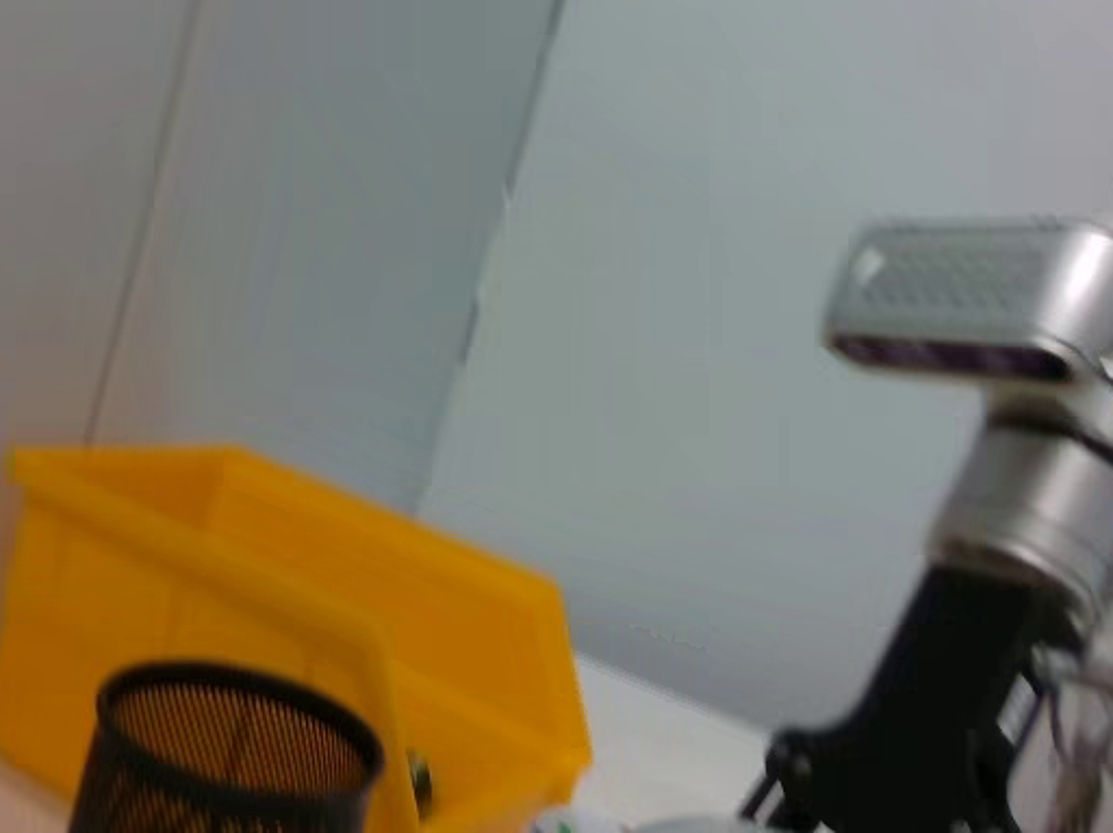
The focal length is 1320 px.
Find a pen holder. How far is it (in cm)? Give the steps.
Location: (226, 755)
Opposite edges: (90, 747), (380, 747)
Size in the image = 380 - 90 = 290 px
True size ≈ 8.3 cm
Depth = focal length * true size / size in the image = 1320 * 8.3 / 290 = 37.8 cm
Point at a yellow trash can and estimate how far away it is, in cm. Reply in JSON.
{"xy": [280, 595], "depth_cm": 45.3}
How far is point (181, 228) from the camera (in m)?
0.60
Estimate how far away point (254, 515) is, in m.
0.62
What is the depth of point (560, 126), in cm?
92.7
